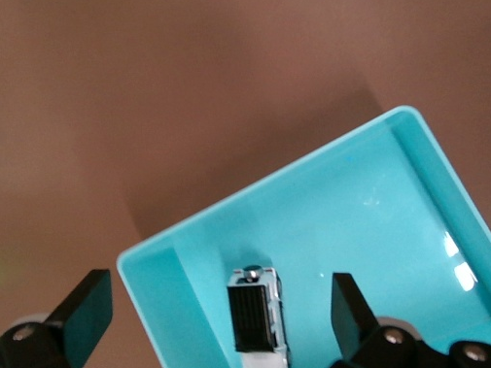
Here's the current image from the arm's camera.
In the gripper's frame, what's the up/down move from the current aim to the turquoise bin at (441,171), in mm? up 19
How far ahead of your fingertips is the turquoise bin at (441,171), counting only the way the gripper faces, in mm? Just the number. 148
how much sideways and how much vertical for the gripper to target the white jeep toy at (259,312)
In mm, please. right 23 and down 137
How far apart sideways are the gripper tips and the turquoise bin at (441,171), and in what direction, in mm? right 172
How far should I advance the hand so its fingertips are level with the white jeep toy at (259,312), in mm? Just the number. 204
